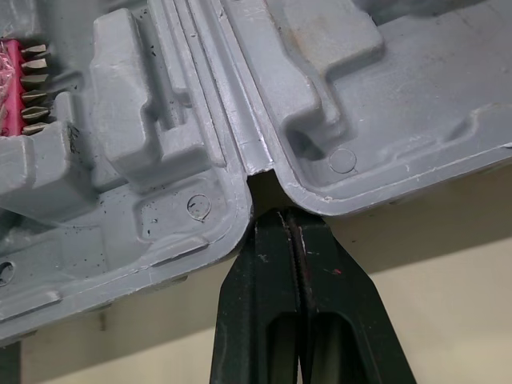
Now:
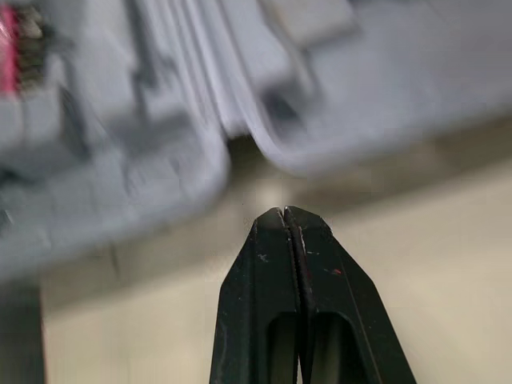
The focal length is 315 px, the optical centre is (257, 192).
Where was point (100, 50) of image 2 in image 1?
[108, 83]
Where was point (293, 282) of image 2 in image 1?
on the gripper
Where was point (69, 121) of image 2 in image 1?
[76, 159]
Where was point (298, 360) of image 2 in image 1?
on the gripper
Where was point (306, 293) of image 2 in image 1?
on the gripper
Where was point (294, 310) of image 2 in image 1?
on the gripper
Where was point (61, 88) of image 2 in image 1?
[67, 123]
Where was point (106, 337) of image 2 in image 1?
out of view
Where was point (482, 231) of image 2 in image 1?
out of view
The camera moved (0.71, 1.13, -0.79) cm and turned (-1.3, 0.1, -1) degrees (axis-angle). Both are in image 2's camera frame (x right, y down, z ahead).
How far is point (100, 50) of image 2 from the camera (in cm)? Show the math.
Same point in image 1: (108, 83)
Lens distortion: small
Without the rotation = (108, 83) rotated by (1.3, -0.1, 1) degrees = (108, 72)
Disparity in y = 72 − 50 = 22 px
Pixels from centre = 72 − 192 = -120 px
Depth = (focal length × move down − pixels from centre × move ahead) / disparity = (315 × 1.13 − (-120) × (-0.79)) / 22 = (355.95 − 94.8) / 22 = 261.15 / 22 = 11.9 cm
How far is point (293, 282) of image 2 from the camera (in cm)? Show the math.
Same point in image 1: it moves with the camera, so can't triangulate
Depth by eye ≈ 6.4 cm
